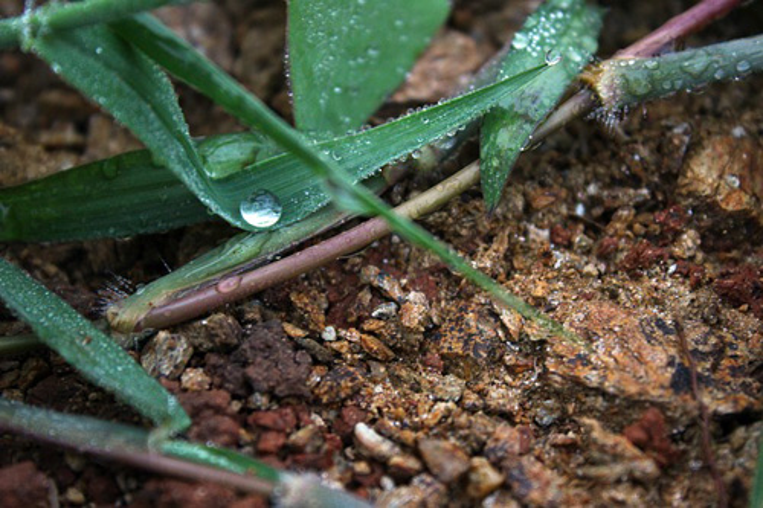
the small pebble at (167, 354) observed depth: 11.1 cm
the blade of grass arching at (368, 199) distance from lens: 9.7 cm
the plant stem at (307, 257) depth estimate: 11.7 cm
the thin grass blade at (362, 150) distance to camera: 11.8 cm
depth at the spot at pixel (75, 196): 12.0 cm
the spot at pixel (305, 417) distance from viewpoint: 10.9 cm
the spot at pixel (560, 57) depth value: 12.5 cm
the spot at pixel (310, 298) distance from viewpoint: 11.9 cm
